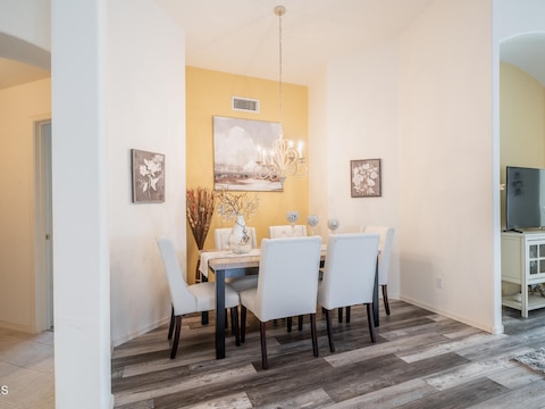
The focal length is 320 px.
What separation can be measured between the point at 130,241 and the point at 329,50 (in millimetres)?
3470

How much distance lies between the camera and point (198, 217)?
14.5 feet

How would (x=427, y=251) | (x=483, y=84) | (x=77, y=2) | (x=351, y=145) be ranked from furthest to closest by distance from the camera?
(x=351, y=145), (x=427, y=251), (x=483, y=84), (x=77, y=2)

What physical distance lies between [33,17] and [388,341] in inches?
140

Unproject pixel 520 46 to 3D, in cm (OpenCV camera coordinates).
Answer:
(277, -177, 330)

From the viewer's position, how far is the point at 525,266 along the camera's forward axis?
125 inches

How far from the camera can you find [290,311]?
2575mm

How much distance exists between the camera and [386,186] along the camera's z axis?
4.14 meters

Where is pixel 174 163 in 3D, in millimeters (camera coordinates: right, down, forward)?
(-1111, -478, 3797)

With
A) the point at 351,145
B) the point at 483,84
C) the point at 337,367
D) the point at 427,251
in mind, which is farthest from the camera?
the point at 351,145

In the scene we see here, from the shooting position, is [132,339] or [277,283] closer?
[277,283]

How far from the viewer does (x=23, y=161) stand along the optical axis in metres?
3.64

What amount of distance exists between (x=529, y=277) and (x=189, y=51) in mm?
4949

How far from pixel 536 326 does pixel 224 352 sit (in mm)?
3054

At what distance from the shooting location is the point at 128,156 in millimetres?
3244

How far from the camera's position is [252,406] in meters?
1.99

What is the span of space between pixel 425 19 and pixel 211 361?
4.23 meters

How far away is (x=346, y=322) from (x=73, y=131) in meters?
2.90

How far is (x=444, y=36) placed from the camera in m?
3.33

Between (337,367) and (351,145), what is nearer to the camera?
(337,367)

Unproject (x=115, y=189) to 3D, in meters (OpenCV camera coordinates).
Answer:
(-1.42, -0.14, 3.06)

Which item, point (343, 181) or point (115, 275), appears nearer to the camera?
point (115, 275)

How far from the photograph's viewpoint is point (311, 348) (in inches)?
108
